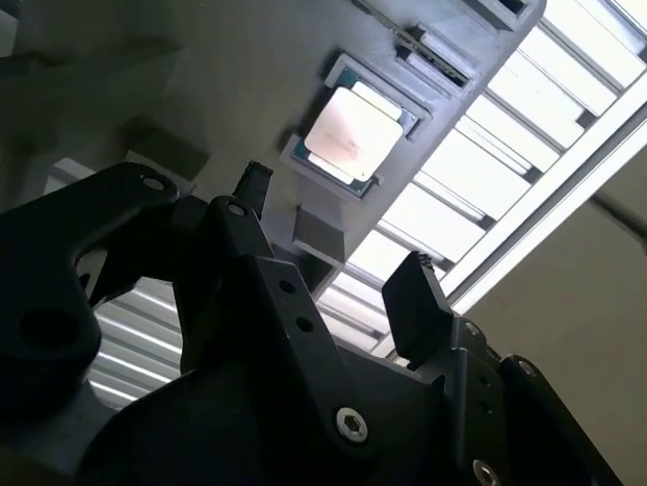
Say the depth of the spot at pixel 610,97. Use cm. 22.7 cm
What's the depth to the spot at pixel 40,300, in cm? 6.0 cm
Tell me the distance from the camera to the spot at pixel 159,69. Use cm. 19.5 cm
The spot at pixel 165,350: less than 61 cm from camera? Answer yes or no. yes
how far is it the spot at pixel 614,433 to the spot at pixel 165,350
Use cm. 203.1 cm
Please report how much more distance separates the camera from the spot at pixel 596,292 than from the spot at pixel 410,72. Use cm. 106.7 cm
Is the spot at pixel 614,433 at less than 80 cm from the camera? Answer yes or no. no
Determine the distance from the spot at pixel 610,97 to the spot at pixel 596,292. Use cm. 128.4 cm
